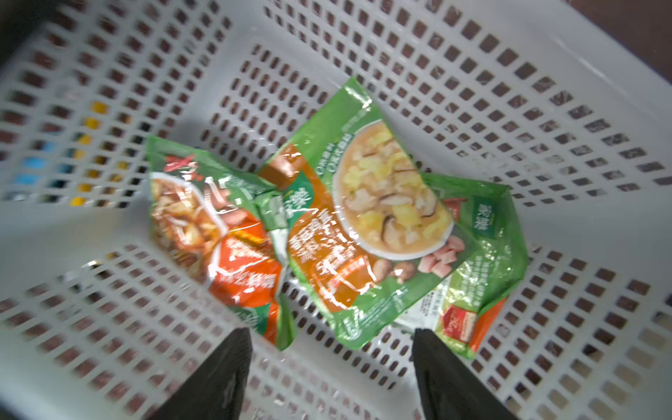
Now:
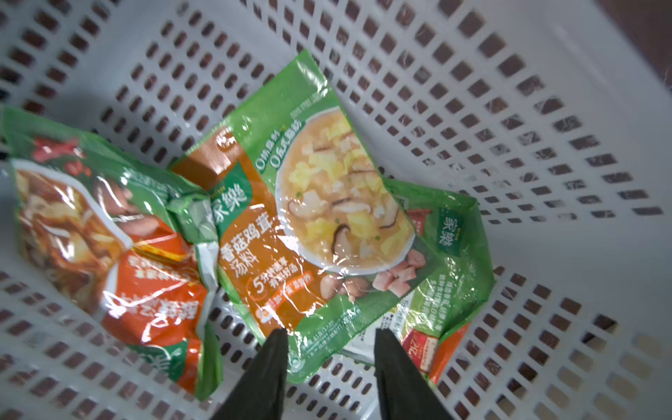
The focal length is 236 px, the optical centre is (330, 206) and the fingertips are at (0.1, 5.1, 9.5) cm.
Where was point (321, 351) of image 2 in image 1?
[375, 323]
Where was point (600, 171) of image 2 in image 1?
[617, 149]
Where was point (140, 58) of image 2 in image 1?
[227, 91]
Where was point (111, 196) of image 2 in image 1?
[214, 195]
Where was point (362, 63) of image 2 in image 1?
[400, 78]
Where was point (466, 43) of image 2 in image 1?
[486, 57]
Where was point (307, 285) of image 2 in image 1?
[361, 267]
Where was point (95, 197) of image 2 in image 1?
[204, 197]
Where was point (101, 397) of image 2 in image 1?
[213, 340]
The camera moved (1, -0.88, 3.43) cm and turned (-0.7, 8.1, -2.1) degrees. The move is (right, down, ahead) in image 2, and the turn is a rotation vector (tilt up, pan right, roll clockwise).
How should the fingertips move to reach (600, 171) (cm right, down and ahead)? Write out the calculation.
In image 1: (617, 149)
Lens distortion: small
With the camera's turn undone = (617, 149) rotated by (0.7, -8.1, 2.1) degrees = (548, 163)
Parallax in x = 548 - 600 = -52 px
Pixels from centre = 548 - 330 = 218 px
Depth = (focal length × move right - pixels from centre × move ahead) / parallax = (236 × 1 - 218 × 3.43) / (-52) = (236 - 747.74) / (-52) = -511.74 / (-52) = 9.8 cm
Right of the camera = (x - centre x) × depth / focal length = (600 - 330) × 9.8 / 236 = 11.2 cm
Down from the camera = (y - centre y) × depth / focal length = (171 - 206) × 9.8 / 236 = -1.5 cm
From the fingertips = (right, down, depth) - fingertips = (11.2, -1.5, 9.8) - (0.1, 5.1, 9.5) = (11.1, -6.6, 0.3) cm
Would closing now pinch that exact spot? no
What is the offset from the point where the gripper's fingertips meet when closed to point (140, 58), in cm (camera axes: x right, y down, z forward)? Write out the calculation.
In image 1: (227, 91)
Lens distortion: small
With the camera's turn undone = (227, 91) rotated by (0.7, -8.1, 2.1) degrees = (188, 74)
Parallax in x = 188 - 140 = 48 px
Pixels from centre = 188 - 330 = -142 px
Depth = (focal length × move right - pixels from centre × move ahead) / parallax = (236 × 1 - (-142) × 3.43) / 48 = (236 - (-487.06)) / 48 = 723.06 / 48 = 15.1 cm
Right of the camera ≈ -12.2 cm
Down from the camera ≈ -8.8 cm
From the fingertips = (right, down, depth) - fingertips = (-12.2, -8.8, 15.1) - (0.1, 5.1, 9.5) = (-12.3, -13.9, 5.6) cm
Would closing now pinch that exact spot? no
